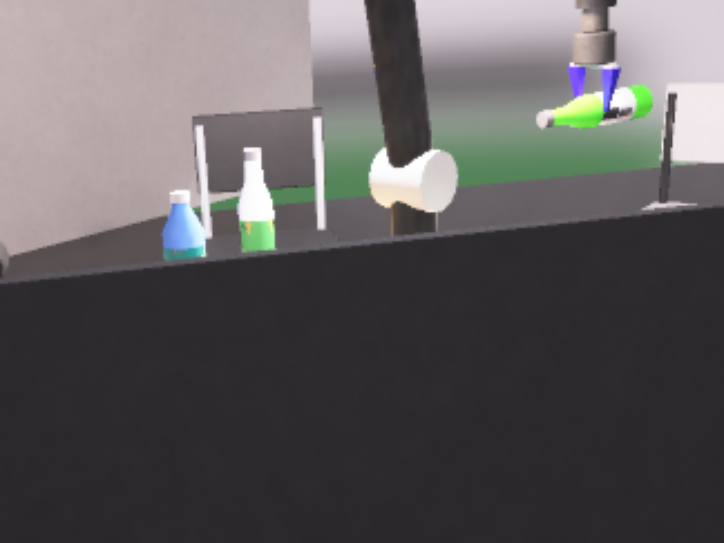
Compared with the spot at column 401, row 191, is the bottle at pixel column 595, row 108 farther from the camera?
yes
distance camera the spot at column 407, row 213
4.5 feet
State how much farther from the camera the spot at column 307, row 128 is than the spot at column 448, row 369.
6.9 feet
